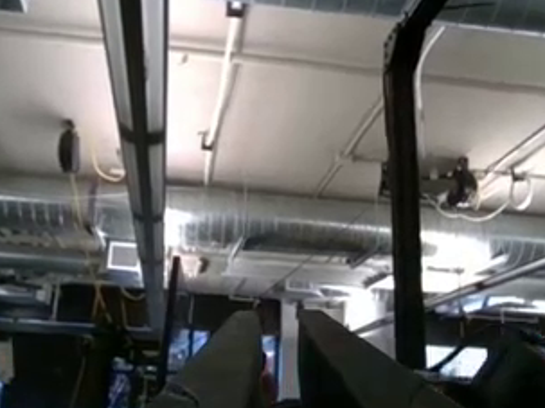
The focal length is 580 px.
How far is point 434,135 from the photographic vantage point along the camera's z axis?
13.145 ft

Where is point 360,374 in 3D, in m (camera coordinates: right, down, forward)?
(0.012, 0.023, 0.078)

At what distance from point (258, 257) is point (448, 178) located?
193.0 centimetres

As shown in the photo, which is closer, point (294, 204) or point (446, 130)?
point (446, 130)

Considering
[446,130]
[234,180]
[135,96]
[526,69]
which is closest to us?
[135,96]

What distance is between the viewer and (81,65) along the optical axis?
344.8cm

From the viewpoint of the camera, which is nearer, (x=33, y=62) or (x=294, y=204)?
(x=33, y=62)

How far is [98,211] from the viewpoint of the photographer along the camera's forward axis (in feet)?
15.38

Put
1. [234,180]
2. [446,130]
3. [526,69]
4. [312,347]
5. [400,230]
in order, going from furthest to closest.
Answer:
[234,180] → [446,130] → [526,69] → [400,230] → [312,347]

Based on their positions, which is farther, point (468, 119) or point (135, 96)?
point (468, 119)

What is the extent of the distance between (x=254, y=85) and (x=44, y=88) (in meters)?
1.35

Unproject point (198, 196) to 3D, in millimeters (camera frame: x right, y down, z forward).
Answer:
(-618, -56, 4832)

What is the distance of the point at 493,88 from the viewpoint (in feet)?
11.49

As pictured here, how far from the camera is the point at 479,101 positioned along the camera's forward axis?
3.62 m

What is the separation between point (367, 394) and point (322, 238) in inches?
193.31

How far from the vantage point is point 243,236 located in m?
4.96

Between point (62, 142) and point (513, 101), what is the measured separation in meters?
3.00

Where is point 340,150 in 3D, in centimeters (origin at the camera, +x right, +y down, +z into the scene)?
(48.1, -38.1, 425.8)

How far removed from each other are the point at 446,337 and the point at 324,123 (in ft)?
8.79

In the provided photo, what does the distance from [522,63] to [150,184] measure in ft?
6.92

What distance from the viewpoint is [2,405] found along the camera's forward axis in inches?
199.49

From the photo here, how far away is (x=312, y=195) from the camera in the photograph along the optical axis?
4.95m

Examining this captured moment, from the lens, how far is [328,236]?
4.93 metres
